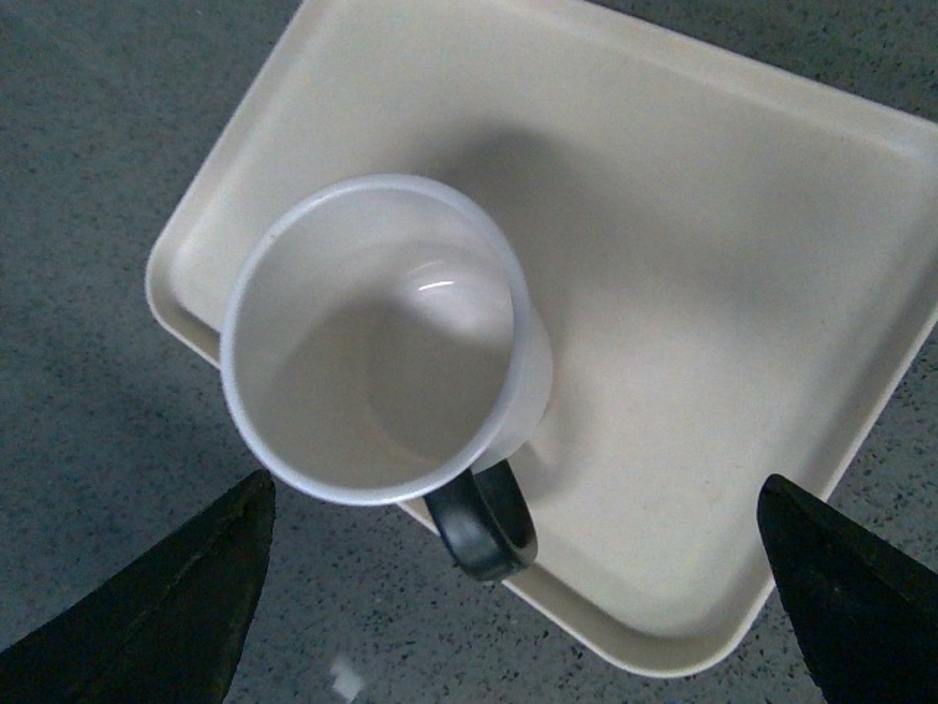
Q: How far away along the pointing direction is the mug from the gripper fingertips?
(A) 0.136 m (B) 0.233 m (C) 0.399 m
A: A
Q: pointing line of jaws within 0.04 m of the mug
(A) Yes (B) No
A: B
